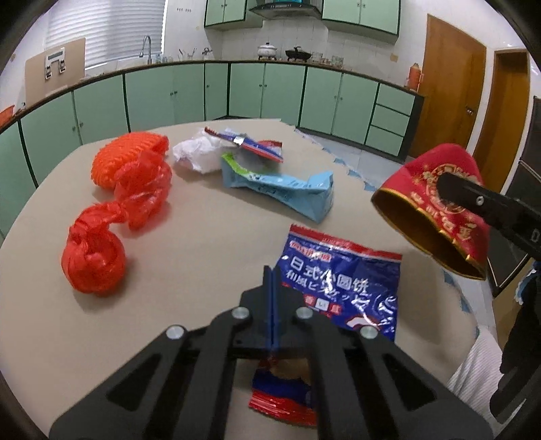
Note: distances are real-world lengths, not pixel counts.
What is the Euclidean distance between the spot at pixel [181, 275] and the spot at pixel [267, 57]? ~2.68 metres
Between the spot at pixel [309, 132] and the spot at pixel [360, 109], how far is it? Roughly 0.62 metres in a straight line.
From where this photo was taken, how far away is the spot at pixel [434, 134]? About 1.83 metres from the camera.
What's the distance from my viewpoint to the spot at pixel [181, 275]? It's about 0.13 metres away.
